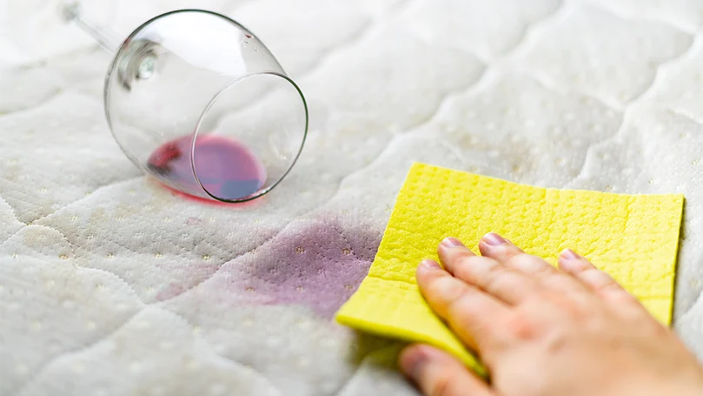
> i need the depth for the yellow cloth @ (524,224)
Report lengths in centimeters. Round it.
47 cm
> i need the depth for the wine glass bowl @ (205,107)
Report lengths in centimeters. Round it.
49 cm
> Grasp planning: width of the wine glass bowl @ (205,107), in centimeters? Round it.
9 cm
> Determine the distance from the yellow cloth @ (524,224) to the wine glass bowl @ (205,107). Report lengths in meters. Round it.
0.17 m
